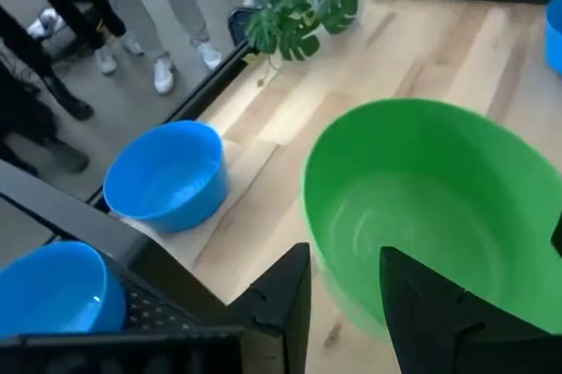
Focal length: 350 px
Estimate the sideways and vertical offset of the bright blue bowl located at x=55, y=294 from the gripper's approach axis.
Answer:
left by 240mm, down by 128mm
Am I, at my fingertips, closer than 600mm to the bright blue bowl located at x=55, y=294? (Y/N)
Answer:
Y
